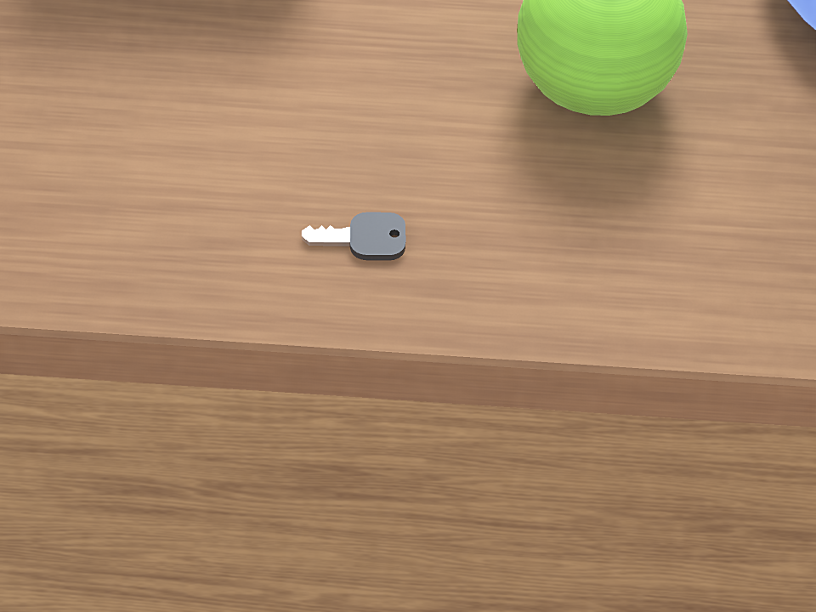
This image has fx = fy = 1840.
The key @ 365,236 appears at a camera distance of 71 cm.
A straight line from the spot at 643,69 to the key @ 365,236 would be 13 cm long.
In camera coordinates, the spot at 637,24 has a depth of 71 cm.
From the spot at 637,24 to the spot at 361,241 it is 14 cm.
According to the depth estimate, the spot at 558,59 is 72 cm from the camera.
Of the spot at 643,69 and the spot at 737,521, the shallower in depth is the spot at 643,69.
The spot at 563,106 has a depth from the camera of 74 cm.
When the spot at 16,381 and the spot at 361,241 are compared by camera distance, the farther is the spot at 16,381.
